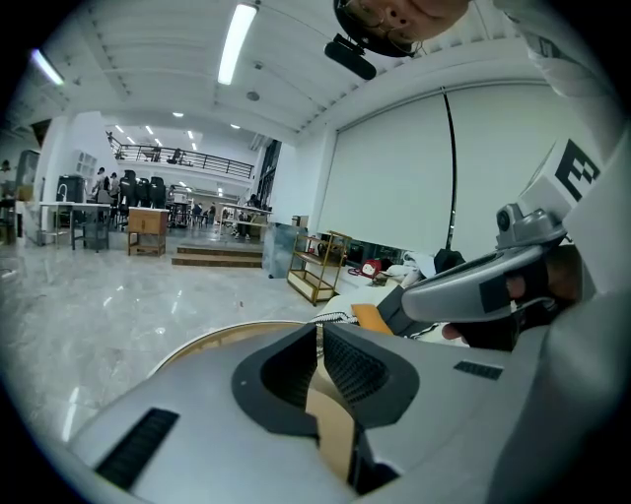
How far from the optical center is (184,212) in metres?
3.336

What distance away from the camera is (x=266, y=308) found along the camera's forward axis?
1.252m

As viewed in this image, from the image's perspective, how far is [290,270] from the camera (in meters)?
1.945

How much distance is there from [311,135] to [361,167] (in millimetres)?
1499

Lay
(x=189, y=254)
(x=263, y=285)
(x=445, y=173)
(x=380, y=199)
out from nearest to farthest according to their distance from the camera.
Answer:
(x=445, y=173) → (x=380, y=199) → (x=263, y=285) → (x=189, y=254)

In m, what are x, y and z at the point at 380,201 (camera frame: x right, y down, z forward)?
(0.692, -0.550, 1.530)

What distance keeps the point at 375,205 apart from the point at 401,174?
435mm

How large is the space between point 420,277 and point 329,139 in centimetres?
238.1

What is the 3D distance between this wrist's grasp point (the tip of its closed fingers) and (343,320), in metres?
0.912

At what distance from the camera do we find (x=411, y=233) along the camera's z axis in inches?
50.00

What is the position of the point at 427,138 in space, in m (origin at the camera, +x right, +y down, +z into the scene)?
(1.090, -1.120, 1.063)

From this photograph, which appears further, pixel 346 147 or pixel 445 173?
pixel 346 147

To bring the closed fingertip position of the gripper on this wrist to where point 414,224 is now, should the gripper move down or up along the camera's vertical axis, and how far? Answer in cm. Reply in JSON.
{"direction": "up", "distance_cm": 29.9}

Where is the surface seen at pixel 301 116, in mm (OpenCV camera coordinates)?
(-294, -2469, 2177)

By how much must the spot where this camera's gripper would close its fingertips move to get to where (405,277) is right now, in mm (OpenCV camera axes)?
(667, 147, 925)

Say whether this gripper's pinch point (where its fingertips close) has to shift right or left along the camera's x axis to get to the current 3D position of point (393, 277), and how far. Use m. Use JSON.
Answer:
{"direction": "right", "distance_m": 0.619}

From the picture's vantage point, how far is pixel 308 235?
2236 millimetres

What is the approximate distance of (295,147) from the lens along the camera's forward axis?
2.890 meters

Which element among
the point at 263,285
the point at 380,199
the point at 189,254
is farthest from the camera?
the point at 189,254

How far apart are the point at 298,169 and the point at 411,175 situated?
6.962ft

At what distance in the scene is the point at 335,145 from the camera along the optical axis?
6.999ft

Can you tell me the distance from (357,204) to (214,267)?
2.166 meters

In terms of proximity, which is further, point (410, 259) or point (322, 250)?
point (322, 250)

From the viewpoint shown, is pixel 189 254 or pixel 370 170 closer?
pixel 370 170

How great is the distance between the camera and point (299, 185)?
2.592 meters

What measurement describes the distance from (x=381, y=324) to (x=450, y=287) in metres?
0.837

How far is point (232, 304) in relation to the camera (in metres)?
1.176
